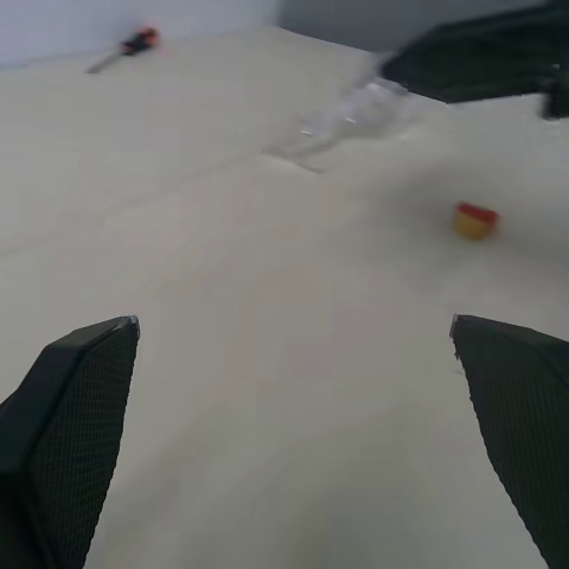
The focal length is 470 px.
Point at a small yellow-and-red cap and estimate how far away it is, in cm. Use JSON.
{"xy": [475, 221], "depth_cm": 31.1}
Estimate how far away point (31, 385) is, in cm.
6.7
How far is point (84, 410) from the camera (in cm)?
7.2
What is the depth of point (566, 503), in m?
0.067
